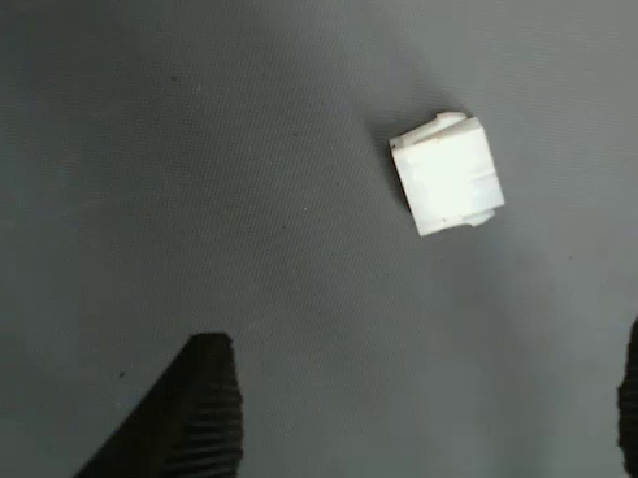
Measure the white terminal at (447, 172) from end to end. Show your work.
Real size ≈ 2.6 cm
Endpoints: (431, 122), (465, 224)
Apparent size = √((465 − 431)² + (224 − 122)²) = 108 px
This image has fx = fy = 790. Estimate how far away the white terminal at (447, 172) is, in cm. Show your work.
Distance from the camera = focal length × real size ÷ apparent size = 790 × 2.6 ÷ 108 = 19.0 cm
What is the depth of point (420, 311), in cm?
21.0
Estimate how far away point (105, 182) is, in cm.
18.9
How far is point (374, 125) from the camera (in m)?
0.193
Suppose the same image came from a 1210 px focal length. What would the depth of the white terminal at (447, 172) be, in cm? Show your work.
Distance from the camera = focal length × real size ÷ apparent size = 1210 × 2.6 ÷ 108 = 29.1 cm
